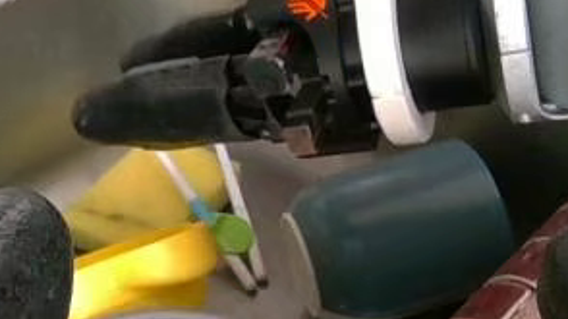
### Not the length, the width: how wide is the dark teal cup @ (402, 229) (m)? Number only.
0.095

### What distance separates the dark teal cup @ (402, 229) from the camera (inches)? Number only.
14.2

